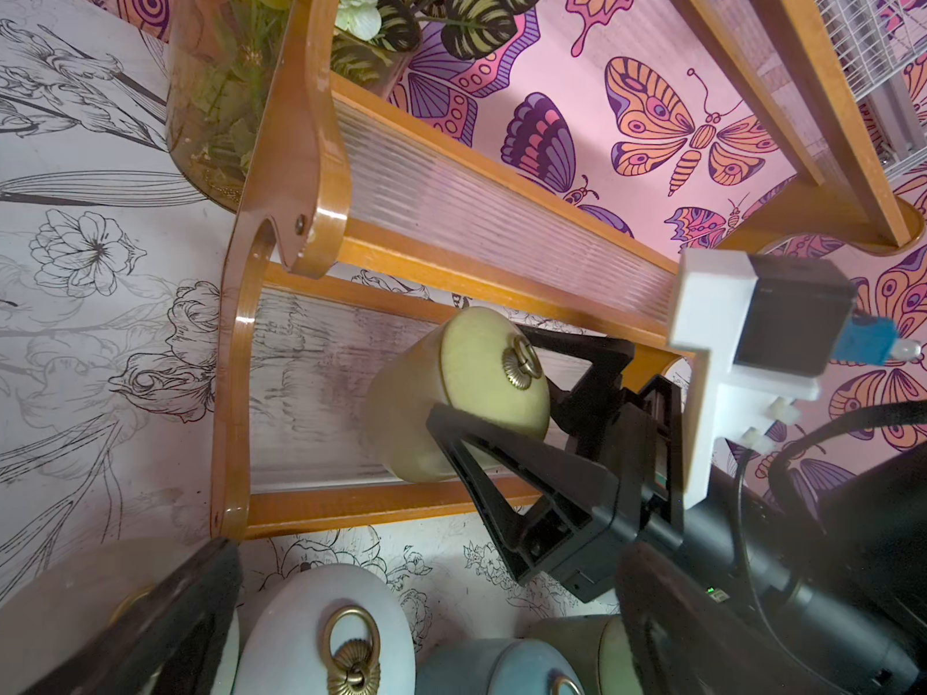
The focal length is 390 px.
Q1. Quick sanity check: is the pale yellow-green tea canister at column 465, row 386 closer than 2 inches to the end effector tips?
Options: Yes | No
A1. No

